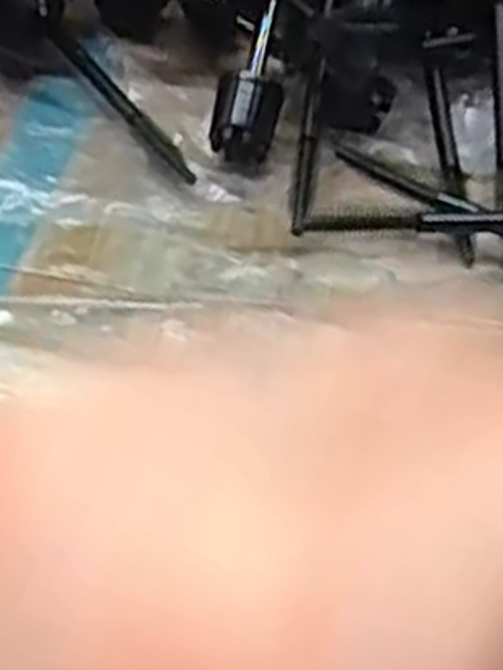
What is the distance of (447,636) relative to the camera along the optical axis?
78 millimetres

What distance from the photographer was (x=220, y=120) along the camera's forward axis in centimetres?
27.2

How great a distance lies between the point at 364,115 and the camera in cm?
28.7

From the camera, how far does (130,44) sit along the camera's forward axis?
1.015ft

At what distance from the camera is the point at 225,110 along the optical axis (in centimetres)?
27.2

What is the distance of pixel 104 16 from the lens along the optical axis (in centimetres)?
31.2

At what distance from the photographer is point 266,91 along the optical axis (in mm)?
274

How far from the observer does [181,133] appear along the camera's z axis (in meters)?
0.280
